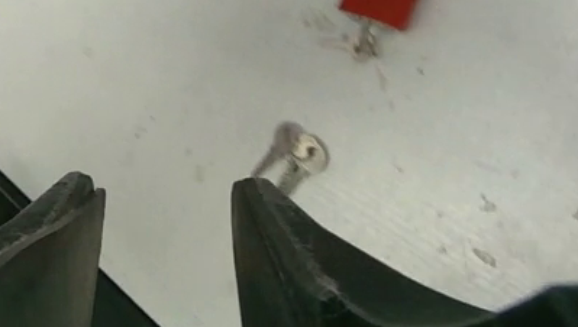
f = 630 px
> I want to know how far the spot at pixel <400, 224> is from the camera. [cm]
33.6 cm, roughly.
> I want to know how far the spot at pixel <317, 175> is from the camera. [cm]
35.9 cm, roughly.
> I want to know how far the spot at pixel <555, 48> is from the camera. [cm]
29.5 cm, roughly.
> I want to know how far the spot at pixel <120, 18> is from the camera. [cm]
44.0 cm, roughly.
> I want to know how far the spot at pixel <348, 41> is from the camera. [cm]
34.7 cm, roughly.
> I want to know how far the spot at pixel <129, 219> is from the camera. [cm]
43.9 cm, roughly.
